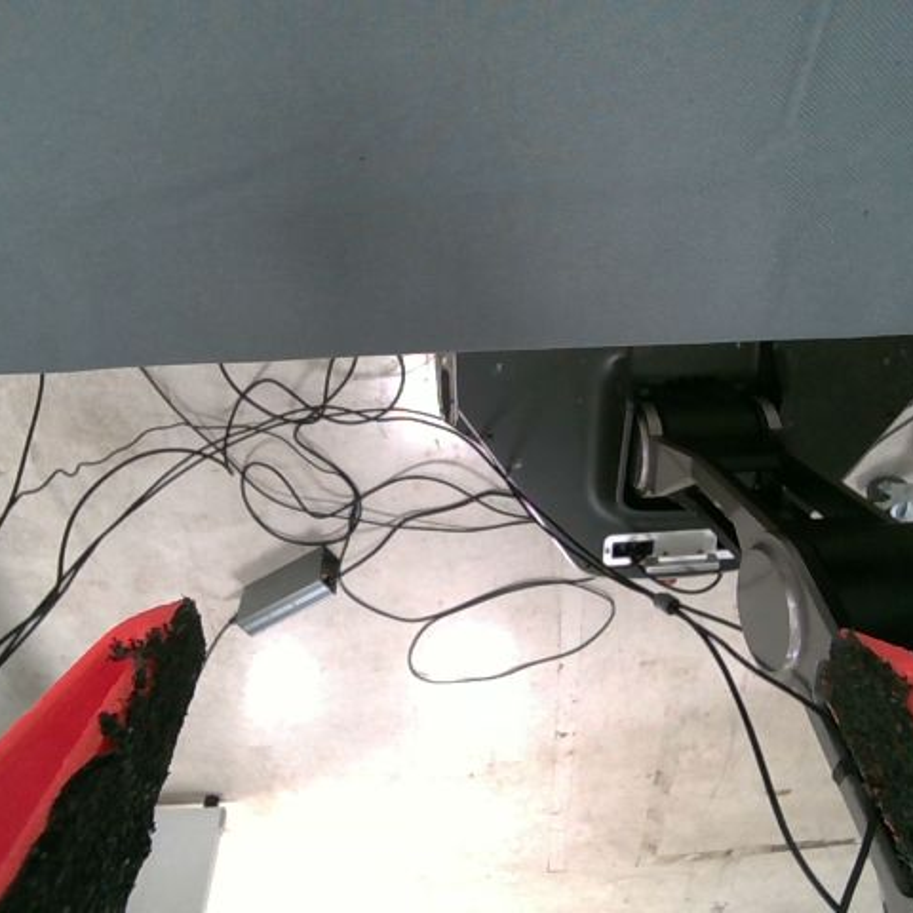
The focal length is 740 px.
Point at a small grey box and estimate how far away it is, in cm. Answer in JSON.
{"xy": [307, 579], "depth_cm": 137.2}
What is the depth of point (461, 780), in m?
1.852
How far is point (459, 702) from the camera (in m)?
1.679
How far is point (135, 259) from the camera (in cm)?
22.9
